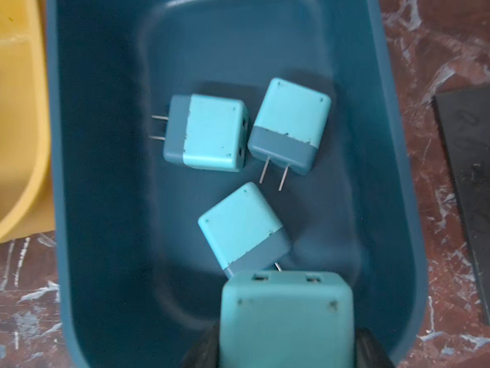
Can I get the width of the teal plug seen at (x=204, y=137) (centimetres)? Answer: Somewhere near 4.9 cm.
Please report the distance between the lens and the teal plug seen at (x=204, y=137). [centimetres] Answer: Roughly 17.1 cm from the viewpoint.
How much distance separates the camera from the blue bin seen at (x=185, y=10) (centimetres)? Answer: The camera is 20.6 cm from the blue bin seen at (x=185, y=10).
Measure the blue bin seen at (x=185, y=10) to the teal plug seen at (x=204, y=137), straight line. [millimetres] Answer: That's roughly 101 mm.
